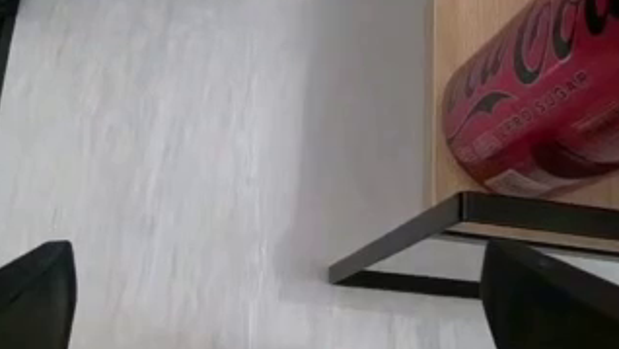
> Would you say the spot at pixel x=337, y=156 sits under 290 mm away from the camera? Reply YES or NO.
NO
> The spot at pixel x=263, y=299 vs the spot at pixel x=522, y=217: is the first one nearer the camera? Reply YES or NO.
NO
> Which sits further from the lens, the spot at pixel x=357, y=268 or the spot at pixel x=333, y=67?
the spot at pixel x=333, y=67
